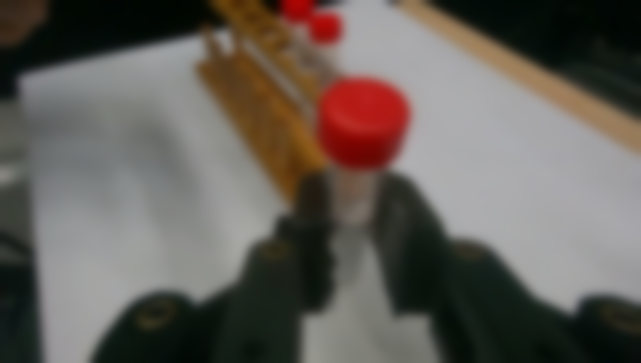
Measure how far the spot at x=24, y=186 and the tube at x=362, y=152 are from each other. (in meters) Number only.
1.381
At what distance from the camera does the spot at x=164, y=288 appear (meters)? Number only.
0.221
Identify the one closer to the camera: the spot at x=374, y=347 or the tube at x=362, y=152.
tube at x=362, y=152
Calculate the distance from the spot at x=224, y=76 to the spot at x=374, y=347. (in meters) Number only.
0.258
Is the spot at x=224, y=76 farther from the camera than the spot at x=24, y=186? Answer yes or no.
no
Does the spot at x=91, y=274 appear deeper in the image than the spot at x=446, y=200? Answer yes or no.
no
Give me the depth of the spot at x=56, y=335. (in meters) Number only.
0.199
